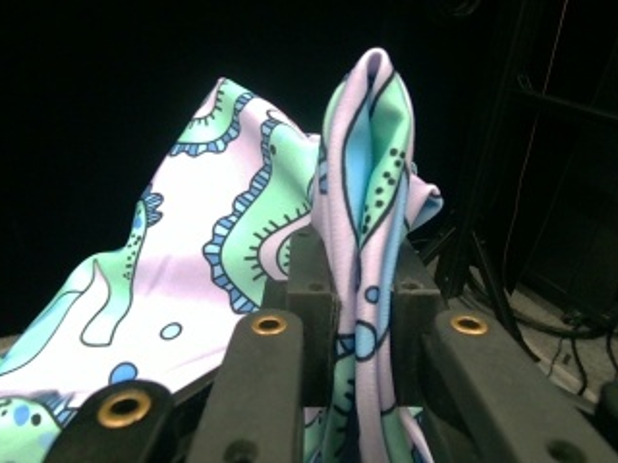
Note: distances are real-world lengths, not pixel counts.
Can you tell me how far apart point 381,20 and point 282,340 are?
1035 mm

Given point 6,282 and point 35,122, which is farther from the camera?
point 6,282

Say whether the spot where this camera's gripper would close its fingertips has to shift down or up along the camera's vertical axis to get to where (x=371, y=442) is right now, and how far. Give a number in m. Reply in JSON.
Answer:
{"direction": "down", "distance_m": 0.033}

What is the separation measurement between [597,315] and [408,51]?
1045mm

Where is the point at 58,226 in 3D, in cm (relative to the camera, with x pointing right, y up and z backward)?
(-49.6, 1.0, -82.9)

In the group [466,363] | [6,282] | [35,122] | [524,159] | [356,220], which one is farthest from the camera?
[524,159]

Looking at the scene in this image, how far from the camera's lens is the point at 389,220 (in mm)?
87

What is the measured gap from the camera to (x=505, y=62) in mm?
1069

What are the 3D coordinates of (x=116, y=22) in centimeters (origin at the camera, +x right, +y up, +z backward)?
(-32.7, 35.7, -71.1)

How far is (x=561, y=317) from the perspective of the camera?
142.8cm

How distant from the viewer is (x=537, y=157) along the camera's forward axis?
117.7 cm

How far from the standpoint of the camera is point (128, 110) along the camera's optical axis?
79.0 centimetres

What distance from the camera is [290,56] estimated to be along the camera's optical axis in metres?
0.89

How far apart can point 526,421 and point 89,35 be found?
840mm

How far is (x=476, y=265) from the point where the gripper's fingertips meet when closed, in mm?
1413

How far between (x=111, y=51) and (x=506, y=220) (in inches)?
45.09

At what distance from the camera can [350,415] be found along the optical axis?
3.18 inches

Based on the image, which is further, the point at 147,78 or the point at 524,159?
the point at 524,159

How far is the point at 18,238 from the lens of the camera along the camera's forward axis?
0.80 meters

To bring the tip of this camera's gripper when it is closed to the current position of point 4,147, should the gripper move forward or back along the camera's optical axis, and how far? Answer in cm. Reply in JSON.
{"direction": "forward", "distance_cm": 60.9}

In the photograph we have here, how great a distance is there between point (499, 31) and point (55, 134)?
1043 mm

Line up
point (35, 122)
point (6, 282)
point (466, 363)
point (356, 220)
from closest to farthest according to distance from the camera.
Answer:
point (466, 363)
point (356, 220)
point (35, 122)
point (6, 282)

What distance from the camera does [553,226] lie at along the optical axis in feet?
4.36

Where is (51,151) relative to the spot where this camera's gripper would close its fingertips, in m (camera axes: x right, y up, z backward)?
(-0.478, 0.152, -0.647)

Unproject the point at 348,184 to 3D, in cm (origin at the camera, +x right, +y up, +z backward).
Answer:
(0.9, 1.0, -9.2)

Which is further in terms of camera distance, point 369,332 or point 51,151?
point 51,151

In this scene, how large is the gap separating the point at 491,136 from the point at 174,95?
2.772 feet
